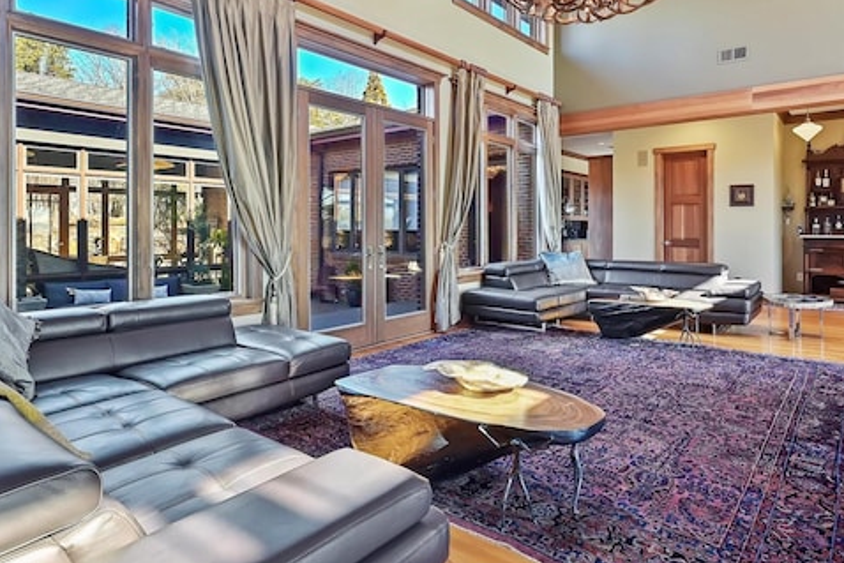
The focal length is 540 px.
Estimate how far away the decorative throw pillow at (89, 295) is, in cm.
351.2
